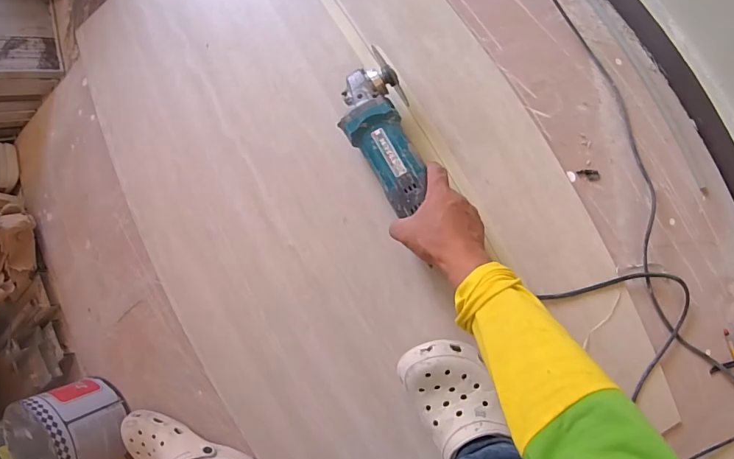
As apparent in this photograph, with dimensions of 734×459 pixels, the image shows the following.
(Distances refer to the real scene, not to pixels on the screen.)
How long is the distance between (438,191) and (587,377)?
276 millimetres

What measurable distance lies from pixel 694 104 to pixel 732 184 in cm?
13.4

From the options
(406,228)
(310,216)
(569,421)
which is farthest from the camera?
(310,216)

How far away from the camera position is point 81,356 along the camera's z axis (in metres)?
0.737

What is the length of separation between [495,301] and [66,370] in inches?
31.90

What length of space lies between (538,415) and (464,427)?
21.8 cm

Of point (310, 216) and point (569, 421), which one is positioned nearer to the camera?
point (569, 421)

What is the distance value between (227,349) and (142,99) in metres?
0.462

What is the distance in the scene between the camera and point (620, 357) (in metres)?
0.535

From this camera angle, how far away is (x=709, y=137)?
52.3 centimetres

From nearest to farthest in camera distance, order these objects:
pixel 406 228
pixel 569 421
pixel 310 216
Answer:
pixel 569 421 → pixel 406 228 → pixel 310 216

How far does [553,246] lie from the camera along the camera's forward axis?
0.567m

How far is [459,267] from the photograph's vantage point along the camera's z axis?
463mm

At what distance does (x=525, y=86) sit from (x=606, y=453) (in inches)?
19.90

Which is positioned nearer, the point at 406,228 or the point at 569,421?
the point at 569,421

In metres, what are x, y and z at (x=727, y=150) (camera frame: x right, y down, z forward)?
(0.492, -0.136, 0.484)

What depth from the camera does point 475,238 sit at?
495mm

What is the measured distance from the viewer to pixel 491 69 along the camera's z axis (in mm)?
602

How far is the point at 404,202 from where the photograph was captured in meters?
0.545

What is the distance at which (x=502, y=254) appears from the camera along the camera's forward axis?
0.578 metres

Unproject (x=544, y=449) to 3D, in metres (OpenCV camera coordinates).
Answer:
(0.130, 0.160, 0.289)

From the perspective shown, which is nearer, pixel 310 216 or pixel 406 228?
pixel 406 228

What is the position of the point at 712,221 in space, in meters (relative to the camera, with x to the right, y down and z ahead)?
(0.497, -0.035, 0.528)
